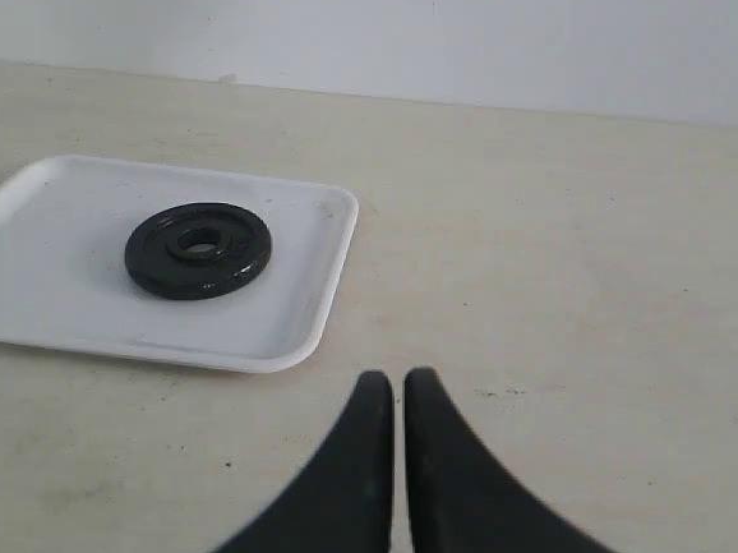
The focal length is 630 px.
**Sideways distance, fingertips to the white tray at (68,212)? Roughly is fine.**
Left 9 inches

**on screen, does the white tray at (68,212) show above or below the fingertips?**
Above

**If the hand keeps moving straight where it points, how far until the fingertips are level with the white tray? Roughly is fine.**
13 inches

